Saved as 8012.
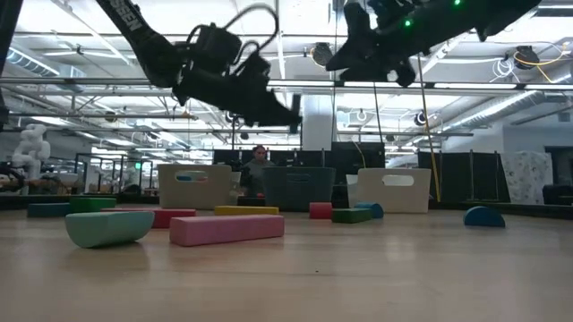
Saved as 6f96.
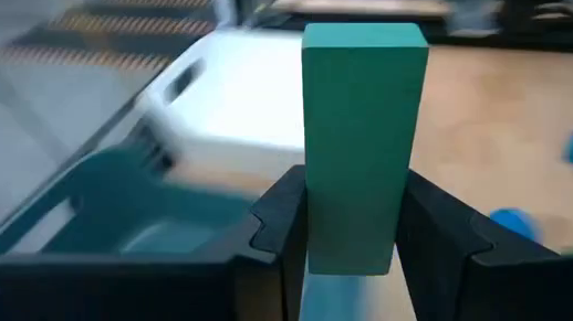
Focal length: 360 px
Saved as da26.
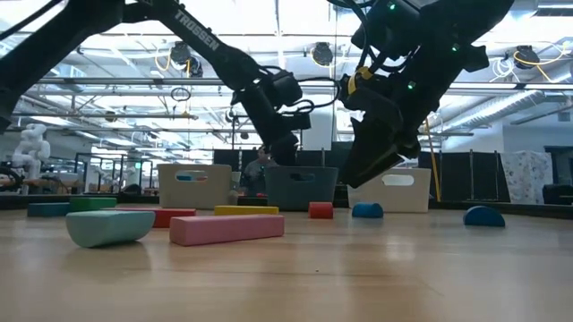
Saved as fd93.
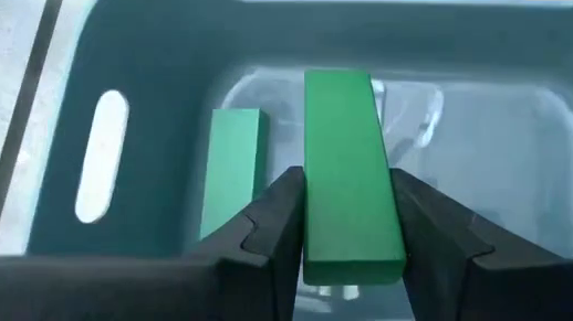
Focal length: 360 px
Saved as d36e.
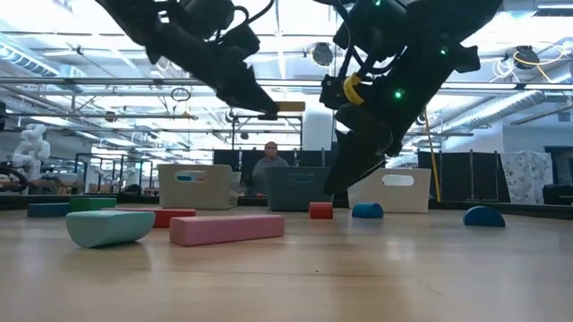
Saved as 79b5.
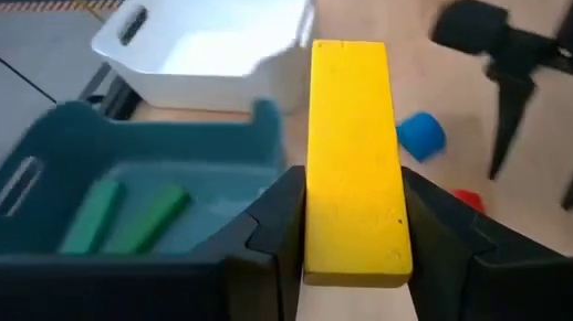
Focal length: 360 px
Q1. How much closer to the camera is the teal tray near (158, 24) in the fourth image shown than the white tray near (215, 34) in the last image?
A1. 30.5 centimeters

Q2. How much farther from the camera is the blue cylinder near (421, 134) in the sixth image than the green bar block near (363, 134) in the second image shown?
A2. 21.3 centimeters

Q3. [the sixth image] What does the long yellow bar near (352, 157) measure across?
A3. 2.4 centimeters

